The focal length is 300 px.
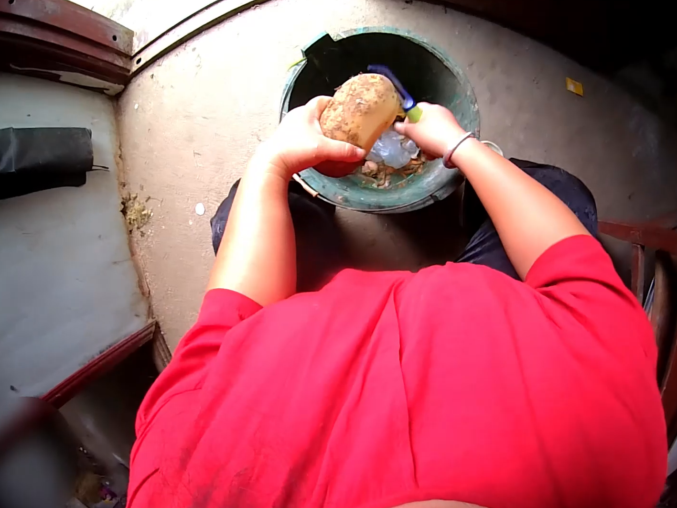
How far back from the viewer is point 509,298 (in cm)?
20.4

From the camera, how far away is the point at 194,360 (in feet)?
0.678

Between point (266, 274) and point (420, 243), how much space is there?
23.21 inches

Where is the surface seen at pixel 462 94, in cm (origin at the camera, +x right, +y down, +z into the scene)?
(21.8, -28.9, 44.0)

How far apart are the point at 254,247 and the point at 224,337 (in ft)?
0.319

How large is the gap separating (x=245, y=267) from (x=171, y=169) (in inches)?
31.85

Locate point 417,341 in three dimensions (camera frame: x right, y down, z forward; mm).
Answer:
(54, 61, 192)

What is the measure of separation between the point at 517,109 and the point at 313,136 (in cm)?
72.6

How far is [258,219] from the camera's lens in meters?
0.288

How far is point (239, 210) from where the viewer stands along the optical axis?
0.296 meters

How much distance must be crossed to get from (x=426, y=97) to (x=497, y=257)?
1.516ft

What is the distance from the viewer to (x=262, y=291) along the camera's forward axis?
0.277 metres

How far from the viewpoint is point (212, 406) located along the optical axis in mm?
166

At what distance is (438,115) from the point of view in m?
0.351

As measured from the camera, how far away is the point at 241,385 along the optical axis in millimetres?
179

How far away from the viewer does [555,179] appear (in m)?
0.310

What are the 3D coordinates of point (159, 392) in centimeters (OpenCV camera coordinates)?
(-14.6, 11.0, 18.4)
